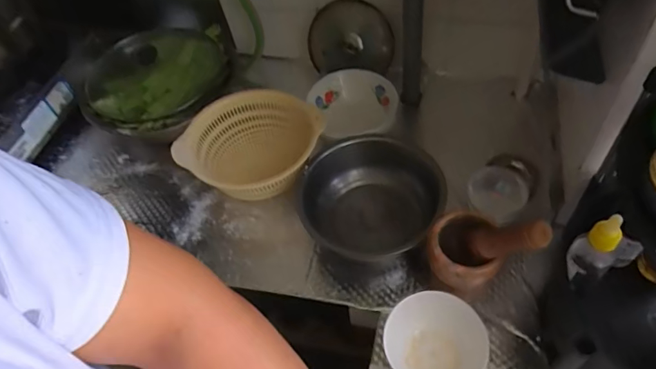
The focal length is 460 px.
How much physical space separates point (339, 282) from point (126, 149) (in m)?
0.467

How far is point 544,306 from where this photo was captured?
662 mm

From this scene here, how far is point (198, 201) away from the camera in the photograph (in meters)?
0.788

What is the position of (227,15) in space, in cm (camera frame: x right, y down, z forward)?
(-17.8, -30.5, 87.3)

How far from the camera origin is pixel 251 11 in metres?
0.844

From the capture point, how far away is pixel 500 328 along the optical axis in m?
0.613

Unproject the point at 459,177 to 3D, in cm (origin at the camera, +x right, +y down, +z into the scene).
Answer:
(21.9, -1.2, 75.4)

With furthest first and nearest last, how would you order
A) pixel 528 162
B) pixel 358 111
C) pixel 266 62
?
1. pixel 266 62
2. pixel 358 111
3. pixel 528 162

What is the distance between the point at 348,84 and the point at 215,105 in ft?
0.766

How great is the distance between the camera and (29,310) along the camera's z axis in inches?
9.60

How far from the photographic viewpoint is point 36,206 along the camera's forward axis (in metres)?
0.260

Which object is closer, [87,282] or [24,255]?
[24,255]

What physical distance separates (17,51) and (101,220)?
70.5 cm

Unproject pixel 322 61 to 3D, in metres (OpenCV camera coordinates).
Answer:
(-0.008, -0.236, 0.904)

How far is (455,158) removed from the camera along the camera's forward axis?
73.8 cm

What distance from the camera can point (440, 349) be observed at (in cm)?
59.3

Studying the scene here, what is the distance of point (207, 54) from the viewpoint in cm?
91.3

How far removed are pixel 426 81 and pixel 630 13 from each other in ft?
1.482

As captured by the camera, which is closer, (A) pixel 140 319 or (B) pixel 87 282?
(B) pixel 87 282

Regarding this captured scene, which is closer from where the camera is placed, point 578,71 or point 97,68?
point 578,71

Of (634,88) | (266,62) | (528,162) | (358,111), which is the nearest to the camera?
(634,88)

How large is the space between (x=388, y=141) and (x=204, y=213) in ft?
1.053

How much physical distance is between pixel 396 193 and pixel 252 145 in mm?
271
